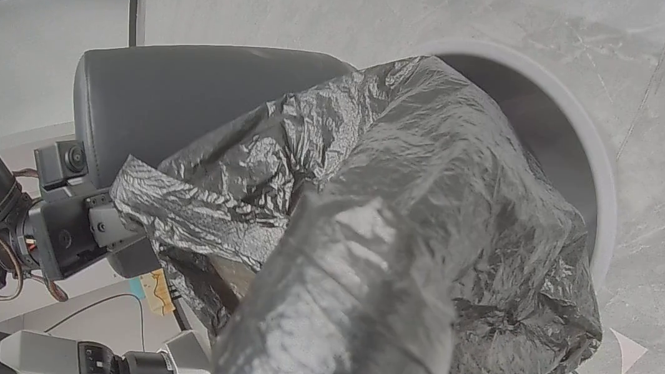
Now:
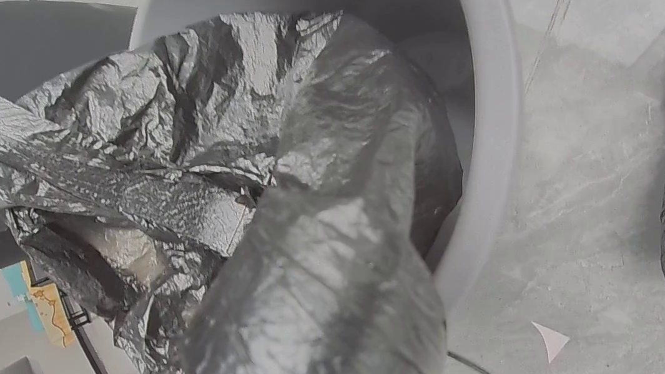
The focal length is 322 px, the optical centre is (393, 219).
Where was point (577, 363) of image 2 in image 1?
[643, 367]
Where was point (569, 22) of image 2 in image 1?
[659, 97]
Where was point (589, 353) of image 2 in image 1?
[653, 359]
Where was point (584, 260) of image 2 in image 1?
[655, 286]
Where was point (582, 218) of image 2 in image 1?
[657, 254]
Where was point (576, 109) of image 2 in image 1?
[659, 168]
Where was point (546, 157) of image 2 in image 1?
[633, 204]
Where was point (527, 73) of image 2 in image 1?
[624, 136]
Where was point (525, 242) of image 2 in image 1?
[611, 268]
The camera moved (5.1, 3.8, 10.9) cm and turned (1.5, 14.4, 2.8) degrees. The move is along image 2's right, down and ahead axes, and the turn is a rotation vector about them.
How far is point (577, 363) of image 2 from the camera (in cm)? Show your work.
In image 1: (643, 367)
Lens distortion: too large to triangulate
Depth ≈ 30.4 cm
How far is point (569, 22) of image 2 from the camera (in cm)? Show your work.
In image 1: (659, 97)
Lens distortion: too large to triangulate
Depth ≈ 24.0 cm
